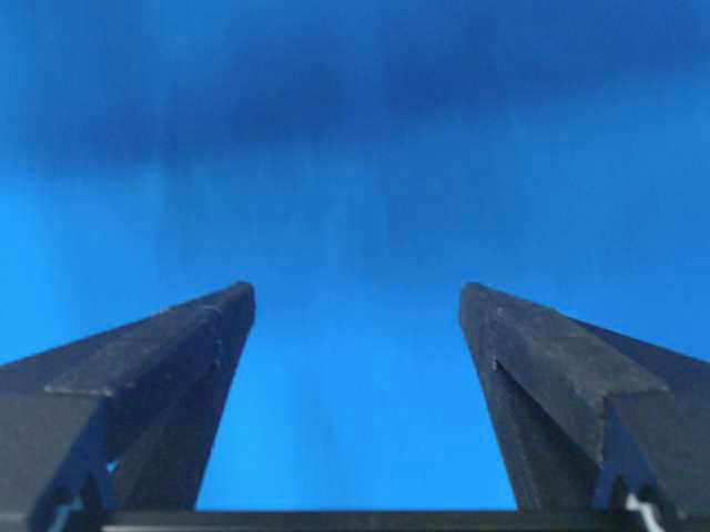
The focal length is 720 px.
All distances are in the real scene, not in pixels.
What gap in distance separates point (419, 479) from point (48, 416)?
0.465 ft

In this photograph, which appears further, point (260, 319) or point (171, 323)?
point (260, 319)

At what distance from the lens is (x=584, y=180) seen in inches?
7.65

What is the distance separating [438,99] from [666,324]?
0.089m

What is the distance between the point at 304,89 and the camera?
18.9 centimetres

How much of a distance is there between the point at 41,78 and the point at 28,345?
7.1 cm

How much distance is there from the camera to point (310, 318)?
19.8 cm

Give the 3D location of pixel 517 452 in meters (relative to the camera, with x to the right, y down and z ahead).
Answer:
(0.029, 0.031, 0.125)

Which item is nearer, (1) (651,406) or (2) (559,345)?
(1) (651,406)

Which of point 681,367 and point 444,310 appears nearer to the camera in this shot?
point 681,367

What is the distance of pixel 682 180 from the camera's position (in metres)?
0.195

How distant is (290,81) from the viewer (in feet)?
0.619

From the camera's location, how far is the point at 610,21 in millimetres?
189

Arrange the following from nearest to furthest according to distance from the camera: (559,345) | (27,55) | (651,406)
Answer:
(651,406) → (559,345) → (27,55)

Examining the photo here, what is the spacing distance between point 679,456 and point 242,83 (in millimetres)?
147

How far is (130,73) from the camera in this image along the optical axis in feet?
0.614

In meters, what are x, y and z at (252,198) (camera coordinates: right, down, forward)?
(-0.026, -0.021, 0.193)

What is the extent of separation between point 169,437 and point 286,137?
9.5 centimetres

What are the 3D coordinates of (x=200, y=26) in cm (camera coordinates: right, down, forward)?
(-3.9, -6.5, 18.6)

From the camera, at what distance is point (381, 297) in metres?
0.197

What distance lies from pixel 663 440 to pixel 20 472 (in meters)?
0.067

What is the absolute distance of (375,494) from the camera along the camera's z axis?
0.674 feet

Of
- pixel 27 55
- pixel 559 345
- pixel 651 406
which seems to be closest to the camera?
pixel 651 406
